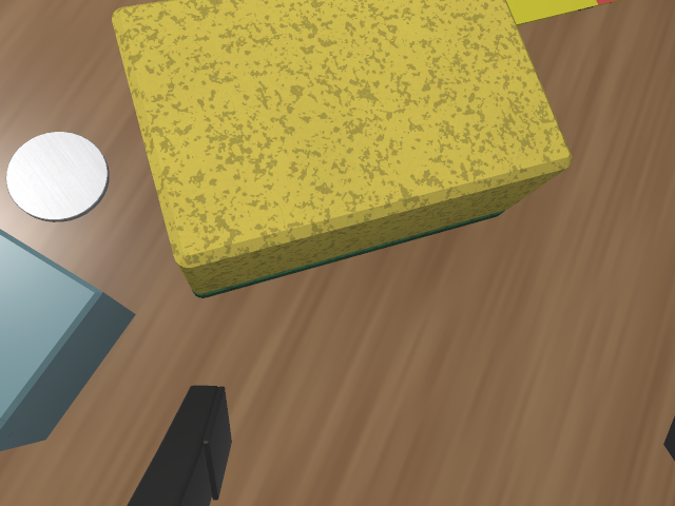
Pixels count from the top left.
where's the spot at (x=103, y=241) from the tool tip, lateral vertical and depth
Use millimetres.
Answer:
86mm left; 26mm up; 34mm forward.
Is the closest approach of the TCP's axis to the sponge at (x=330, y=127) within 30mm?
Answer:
No.
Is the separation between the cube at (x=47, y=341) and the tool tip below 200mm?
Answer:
Yes.
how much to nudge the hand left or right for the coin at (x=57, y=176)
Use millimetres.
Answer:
98mm left.
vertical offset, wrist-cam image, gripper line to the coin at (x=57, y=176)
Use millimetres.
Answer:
41mm up.
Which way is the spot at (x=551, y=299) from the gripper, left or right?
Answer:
Right.
